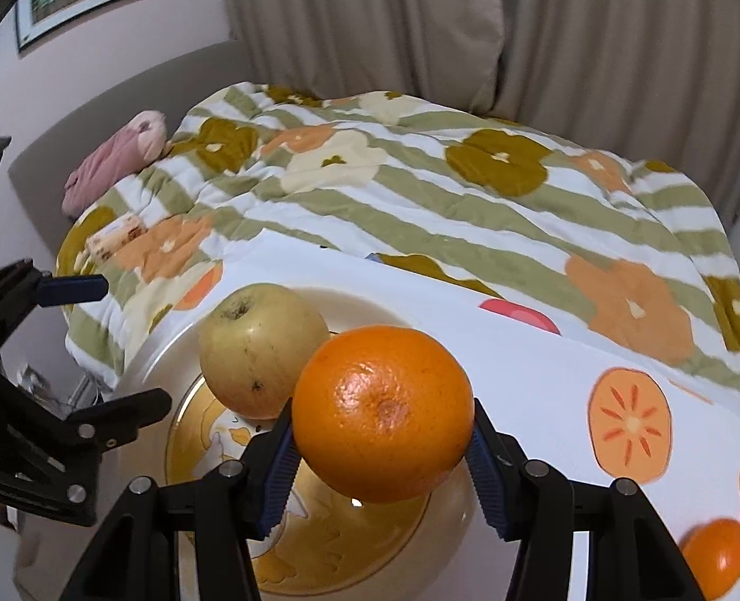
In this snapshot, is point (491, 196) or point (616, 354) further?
point (491, 196)

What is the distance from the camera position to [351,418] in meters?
0.082

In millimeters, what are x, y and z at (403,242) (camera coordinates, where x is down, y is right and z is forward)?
(-103, 59, 562)

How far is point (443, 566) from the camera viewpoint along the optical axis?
0.309ft

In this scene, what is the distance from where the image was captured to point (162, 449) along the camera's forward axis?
152mm

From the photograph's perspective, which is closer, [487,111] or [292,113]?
[487,111]

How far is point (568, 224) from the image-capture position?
529 mm

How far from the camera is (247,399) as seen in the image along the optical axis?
0.137 m

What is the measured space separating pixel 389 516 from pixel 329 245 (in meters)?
0.480

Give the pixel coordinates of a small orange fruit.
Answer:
(716, 555)

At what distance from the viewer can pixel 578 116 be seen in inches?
30.90

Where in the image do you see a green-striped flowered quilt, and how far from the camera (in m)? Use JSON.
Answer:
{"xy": [458, 189], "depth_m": 0.630}

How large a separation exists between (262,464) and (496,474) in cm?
6.1

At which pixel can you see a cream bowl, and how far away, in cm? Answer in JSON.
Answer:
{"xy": [169, 353], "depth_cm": 17.4}

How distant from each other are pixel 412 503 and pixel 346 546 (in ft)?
0.130

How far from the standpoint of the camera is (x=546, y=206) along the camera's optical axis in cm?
56.3

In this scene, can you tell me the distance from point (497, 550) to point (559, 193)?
0.640m

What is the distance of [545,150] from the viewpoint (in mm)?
622

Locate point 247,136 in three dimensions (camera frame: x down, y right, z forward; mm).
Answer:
(-495, -366, 831)

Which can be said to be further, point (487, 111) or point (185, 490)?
point (487, 111)

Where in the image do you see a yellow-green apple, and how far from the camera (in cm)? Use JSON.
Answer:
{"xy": [261, 350], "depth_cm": 13.4}
